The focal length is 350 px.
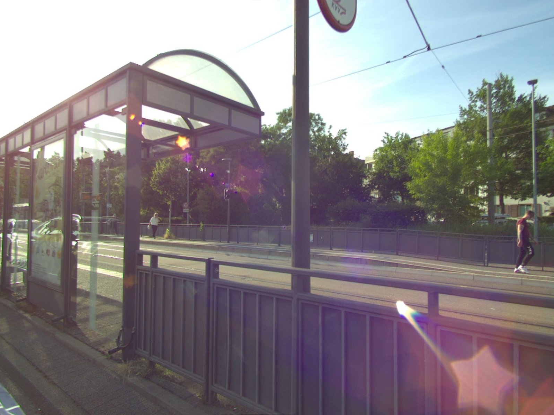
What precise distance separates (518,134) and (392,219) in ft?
76.6

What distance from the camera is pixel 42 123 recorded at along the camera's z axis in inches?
172

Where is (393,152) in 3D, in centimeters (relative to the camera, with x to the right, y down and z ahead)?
(1079, -498, 3285)

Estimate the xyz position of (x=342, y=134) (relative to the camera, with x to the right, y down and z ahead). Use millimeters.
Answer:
(8036, -8695, 42864)

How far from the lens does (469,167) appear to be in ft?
77.4

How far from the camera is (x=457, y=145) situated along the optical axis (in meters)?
23.1

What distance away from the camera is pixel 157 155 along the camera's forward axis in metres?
5.93

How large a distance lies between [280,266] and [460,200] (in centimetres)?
1553

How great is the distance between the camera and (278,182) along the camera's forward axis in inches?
1169

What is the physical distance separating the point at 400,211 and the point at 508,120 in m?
20.7

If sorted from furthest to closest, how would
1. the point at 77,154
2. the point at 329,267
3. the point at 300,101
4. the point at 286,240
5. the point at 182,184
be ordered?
1. the point at 182,184
2. the point at 286,240
3. the point at 329,267
4. the point at 77,154
5. the point at 300,101

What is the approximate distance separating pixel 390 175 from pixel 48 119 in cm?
3000

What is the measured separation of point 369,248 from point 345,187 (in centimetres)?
1829

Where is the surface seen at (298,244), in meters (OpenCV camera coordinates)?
(0.99, 1.69, 16.18)

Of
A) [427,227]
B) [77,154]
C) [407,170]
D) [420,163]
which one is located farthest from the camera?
[407,170]

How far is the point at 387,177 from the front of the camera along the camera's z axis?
3084 centimetres

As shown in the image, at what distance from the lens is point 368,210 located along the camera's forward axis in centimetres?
2482

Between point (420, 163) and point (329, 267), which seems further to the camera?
point (420, 163)

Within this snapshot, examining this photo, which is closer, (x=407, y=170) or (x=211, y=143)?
(x=211, y=143)

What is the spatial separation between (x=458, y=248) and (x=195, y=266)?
351 inches

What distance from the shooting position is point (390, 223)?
78.8 ft

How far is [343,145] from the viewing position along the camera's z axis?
42519 mm

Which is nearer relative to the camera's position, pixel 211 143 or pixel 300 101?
pixel 300 101
